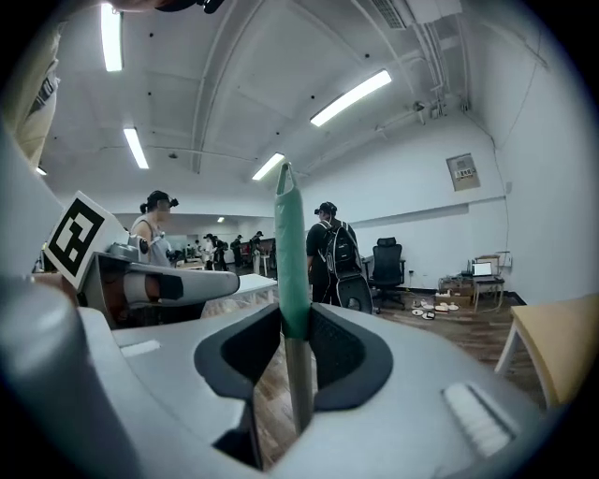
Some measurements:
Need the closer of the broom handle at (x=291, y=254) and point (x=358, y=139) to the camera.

The broom handle at (x=291, y=254).

